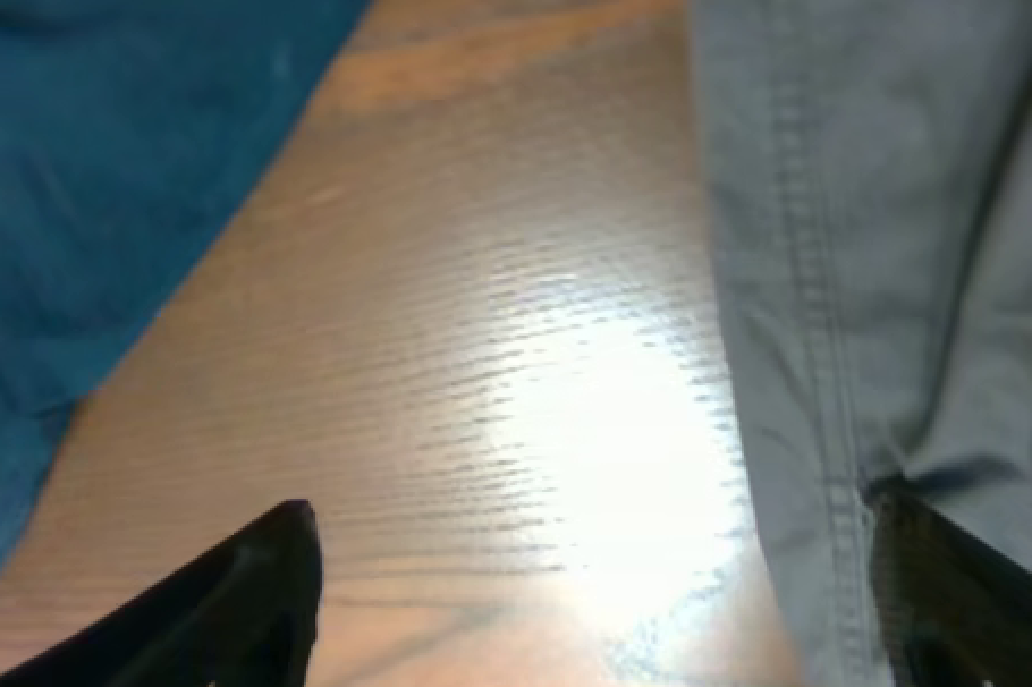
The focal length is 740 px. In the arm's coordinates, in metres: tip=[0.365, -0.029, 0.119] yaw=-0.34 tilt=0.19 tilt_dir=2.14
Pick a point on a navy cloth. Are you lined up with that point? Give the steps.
Navy cloth: pixel (114, 17)
Going straight down, the gripper lands at: (657, 270)
Error right in the image: about -0.165 m
Error up in the image: about 0.072 m
Image right, in the arm's axes = (cos(yaw), sin(yaw)) = (cos(-0.34), sin(-0.34)) = (0.943, -0.333)
Image up, in the arm's axes = (-sin(yaw), cos(yaw)) = (0.333, 0.943)
Move = error right * image right + error up * image up = -0.165 * (0.943, -0.333) + 0.072 * (0.333, 0.943) = (-0.132, 0.123) m
Target = tip + move = (0.365, -0.029) + (-0.132, 0.123) = (0.233, 0.094) m
Distance to move = sqrt((-0.132)^2 + 0.123^2) = 0.180 m
Lined up (within 0.02 m)? 0.180 >= 0.02, so no
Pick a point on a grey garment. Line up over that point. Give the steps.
Grey garment: pixel (1017, 157)
Going straight down, the gripper lands at: (657, 270)
Error right in the image: about 0.090 m
Error up in the image: about 0.037 m
Image right, in the arm's axes = (cos(yaw), sin(yaw)) = (cos(-0.34), sin(-0.34)) = (0.943, -0.333)
Image up, in the arm's axes = (-sin(yaw), cos(yaw)) = (0.333, 0.943)
Move = error right * image right + error up * image up = 0.090 * (0.943, -0.333) + 0.037 * (0.333, 0.943) = (0.097, 0.005) m
Target = tip + move = (0.365, -0.029) + (0.097, 0.005) = (0.462, -0.024) m
Distance to move = sqrt(0.097^2 + 0.005^2) = 0.097 m
Lined up already (within 0.02 m)? 0.097 >= 0.02, so no
